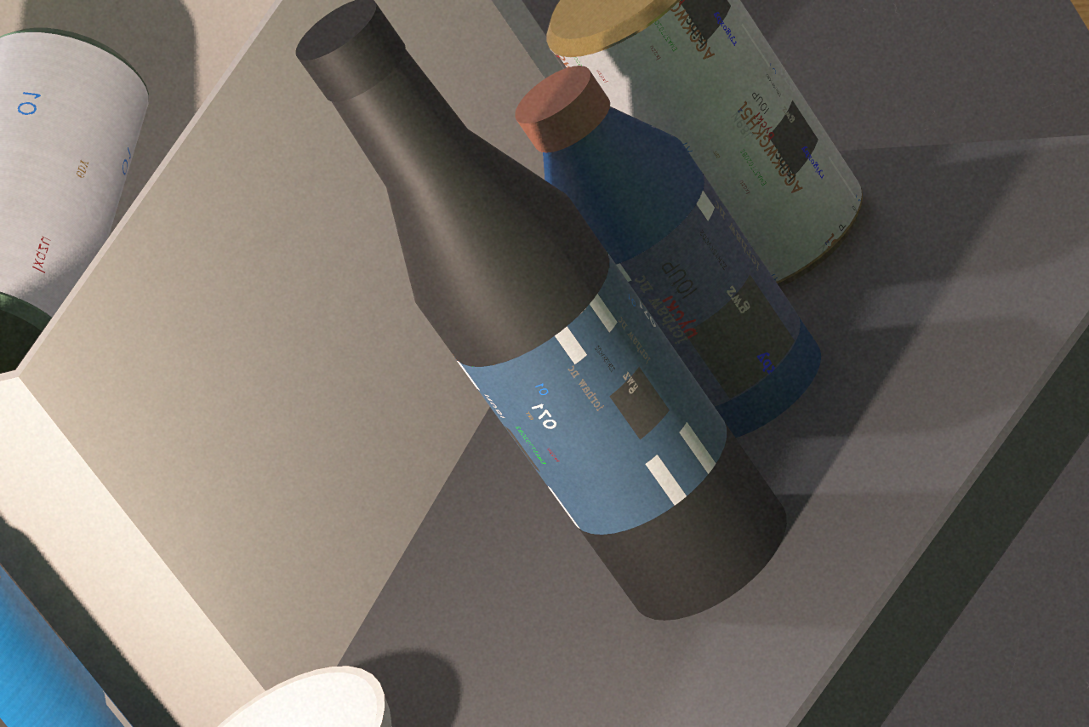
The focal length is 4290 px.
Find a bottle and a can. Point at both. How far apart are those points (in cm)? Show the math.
Bottle: at (674, 248), depth ≈ 145.5 cm
Can: at (721, 116), depth ≈ 152.0 cm
Difference in the image plane ≈ 5.2 cm
Depth difference = 152.0 − 145.5 = 6.5 cm
Straight-line distance = √(difference in the image plane² + depth difference²) = √(5.2² + 6.5²) = 8.3 cm
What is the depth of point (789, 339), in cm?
148.7
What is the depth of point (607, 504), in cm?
139.6
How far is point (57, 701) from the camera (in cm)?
144.8
